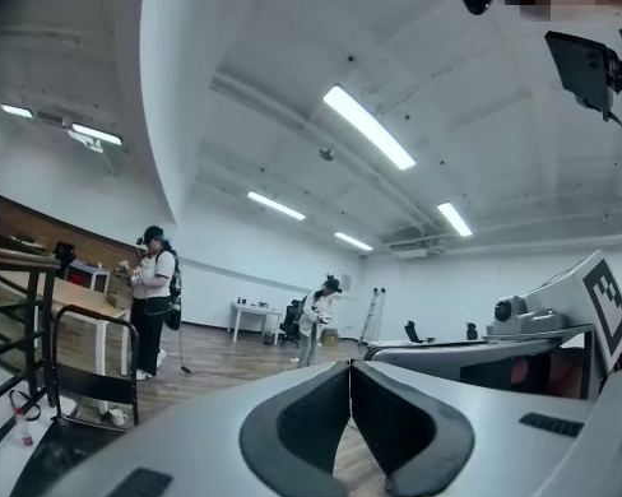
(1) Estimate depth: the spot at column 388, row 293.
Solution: 17.4 feet
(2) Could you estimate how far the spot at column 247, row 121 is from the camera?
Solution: 9.0 feet
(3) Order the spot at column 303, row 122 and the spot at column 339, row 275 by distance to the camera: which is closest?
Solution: the spot at column 303, row 122
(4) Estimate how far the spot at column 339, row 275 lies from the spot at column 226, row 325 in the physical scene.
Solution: 11.9 feet
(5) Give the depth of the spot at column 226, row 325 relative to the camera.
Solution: 14.5 feet
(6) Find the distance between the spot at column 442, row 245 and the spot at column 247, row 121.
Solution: 15.1 feet
